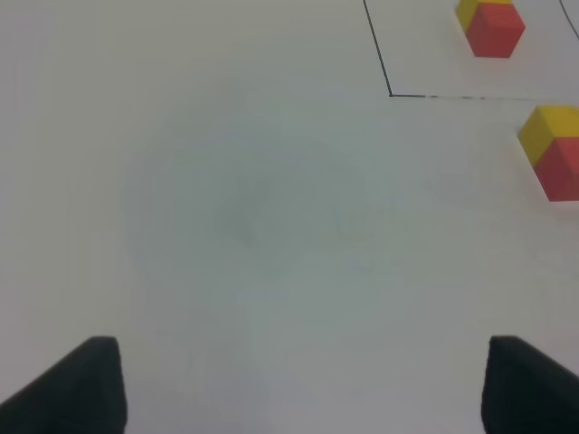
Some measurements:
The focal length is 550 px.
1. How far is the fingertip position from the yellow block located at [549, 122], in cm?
About 43.8 centimetres.
